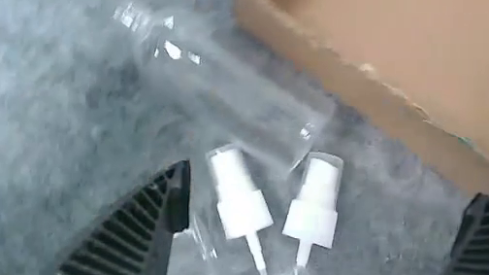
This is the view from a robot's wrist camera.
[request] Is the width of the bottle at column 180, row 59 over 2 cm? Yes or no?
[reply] yes
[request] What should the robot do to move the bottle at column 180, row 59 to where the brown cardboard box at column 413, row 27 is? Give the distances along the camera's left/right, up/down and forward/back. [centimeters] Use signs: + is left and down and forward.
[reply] -12.8, -1.8, 0.5
